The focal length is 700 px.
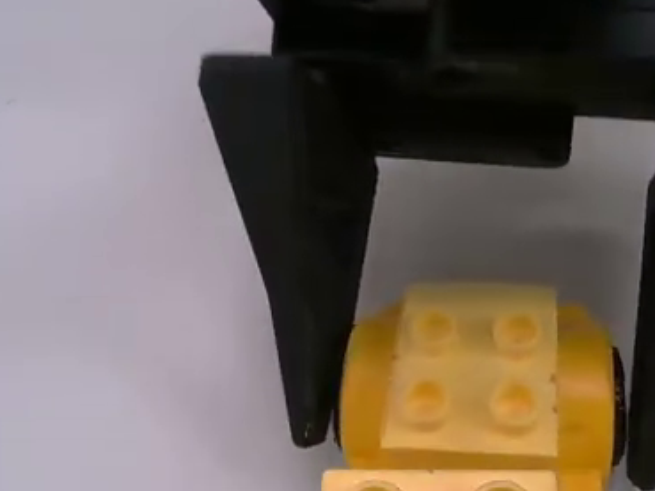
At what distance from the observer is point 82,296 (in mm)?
215

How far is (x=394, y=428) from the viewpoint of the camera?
124 mm

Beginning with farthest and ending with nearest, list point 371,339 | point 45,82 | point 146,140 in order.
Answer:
1. point 45,82
2. point 146,140
3. point 371,339

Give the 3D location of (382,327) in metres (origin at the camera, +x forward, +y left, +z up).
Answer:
(0.149, -0.012, -0.018)

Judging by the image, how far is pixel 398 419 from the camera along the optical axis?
0.124m

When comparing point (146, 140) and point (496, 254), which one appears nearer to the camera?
point (496, 254)

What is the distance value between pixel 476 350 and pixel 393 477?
46 millimetres

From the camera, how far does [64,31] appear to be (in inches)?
12.70

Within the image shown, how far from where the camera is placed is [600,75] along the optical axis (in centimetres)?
11.9

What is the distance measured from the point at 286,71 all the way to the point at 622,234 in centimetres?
11.4

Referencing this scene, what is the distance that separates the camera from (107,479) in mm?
173

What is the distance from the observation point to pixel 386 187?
0.222 meters

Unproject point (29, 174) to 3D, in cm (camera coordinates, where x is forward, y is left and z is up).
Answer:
(25.9, 10.1, 2.4)

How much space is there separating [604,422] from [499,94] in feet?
0.226

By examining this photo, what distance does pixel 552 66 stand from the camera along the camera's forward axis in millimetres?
119

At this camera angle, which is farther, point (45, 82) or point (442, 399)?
point (45, 82)

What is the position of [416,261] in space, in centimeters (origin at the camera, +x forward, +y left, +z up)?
(20.0, -2.6, -0.5)

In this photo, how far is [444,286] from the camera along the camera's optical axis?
145 mm

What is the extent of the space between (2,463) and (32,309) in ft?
0.161

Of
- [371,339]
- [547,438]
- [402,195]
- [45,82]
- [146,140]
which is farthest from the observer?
[45,82]

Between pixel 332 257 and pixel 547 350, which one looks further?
pixel 332 257

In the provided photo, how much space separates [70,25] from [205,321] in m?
0.186
